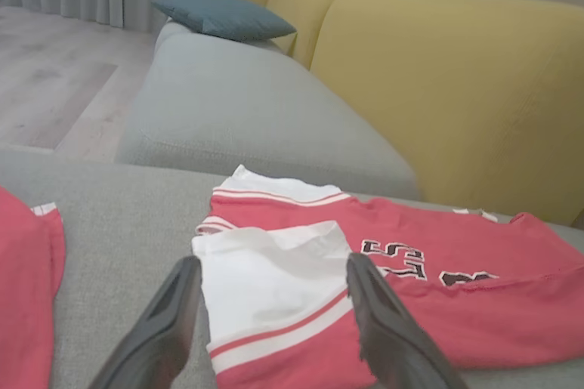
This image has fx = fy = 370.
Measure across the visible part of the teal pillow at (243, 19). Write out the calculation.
Physical size: about 65.5 cm
Edges: (152, 1), (295, 30)
Apparent size = sqrt((295 - 152)^2 + (30 - 1)^2) = 146 px
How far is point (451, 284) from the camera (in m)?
0.32
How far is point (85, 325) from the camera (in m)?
0.21
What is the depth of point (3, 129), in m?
1.16
